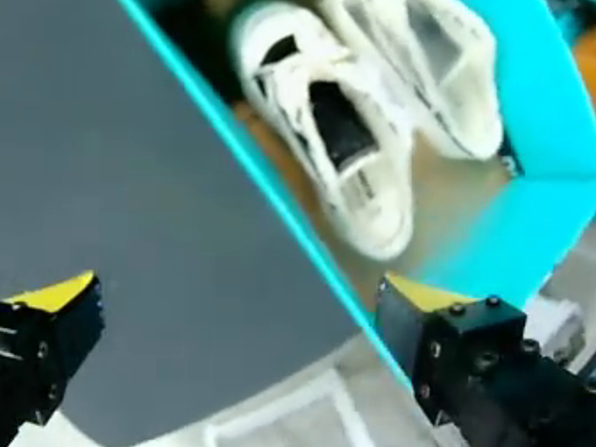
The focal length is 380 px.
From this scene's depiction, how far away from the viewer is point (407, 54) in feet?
0.94

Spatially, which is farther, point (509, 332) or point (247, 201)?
point (247, 201)

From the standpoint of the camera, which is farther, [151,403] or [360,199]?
[151,403]

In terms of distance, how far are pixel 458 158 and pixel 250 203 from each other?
24.0 centimetres

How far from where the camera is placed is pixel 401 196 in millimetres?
350

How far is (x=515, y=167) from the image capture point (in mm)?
403

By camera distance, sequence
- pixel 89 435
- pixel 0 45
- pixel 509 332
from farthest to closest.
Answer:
1. pixel 89 435
2. pixel 0 45
3. pixel 509 332

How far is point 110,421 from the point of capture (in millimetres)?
404

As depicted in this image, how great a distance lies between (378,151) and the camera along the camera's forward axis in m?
0.34

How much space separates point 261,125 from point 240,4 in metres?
0.12

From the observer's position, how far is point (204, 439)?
129.9 centimetres

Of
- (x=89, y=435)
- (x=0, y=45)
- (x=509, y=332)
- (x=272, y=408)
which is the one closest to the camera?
(x=509, y=332)

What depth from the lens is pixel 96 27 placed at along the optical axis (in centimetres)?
30.0

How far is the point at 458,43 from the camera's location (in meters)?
0.30

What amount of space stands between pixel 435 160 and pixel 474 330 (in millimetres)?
353

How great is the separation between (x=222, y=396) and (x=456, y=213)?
348 millimetres

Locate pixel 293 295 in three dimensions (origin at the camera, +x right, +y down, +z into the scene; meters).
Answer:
(-0.004, 0.078, 0.405)

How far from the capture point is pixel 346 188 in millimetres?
352

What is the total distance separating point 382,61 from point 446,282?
23.6 cm

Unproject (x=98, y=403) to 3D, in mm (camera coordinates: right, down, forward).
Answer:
(-238, 244, 395)

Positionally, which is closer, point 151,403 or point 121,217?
point 121,217

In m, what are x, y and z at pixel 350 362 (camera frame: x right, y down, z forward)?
(0.196, 0.501, 1.279)

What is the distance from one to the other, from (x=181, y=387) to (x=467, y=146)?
0.41 m
